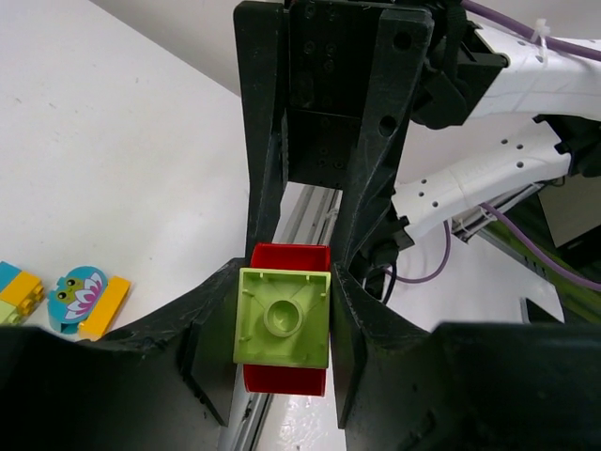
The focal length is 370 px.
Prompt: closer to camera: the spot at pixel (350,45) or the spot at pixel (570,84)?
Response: spot at pixel (350,45)

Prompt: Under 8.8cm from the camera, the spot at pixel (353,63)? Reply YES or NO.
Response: NO.

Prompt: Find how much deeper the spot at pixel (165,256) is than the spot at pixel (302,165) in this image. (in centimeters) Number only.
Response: 24.4

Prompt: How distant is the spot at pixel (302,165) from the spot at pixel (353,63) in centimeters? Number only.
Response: 6.6

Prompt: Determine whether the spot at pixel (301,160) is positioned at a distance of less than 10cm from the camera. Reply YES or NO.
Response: NO.

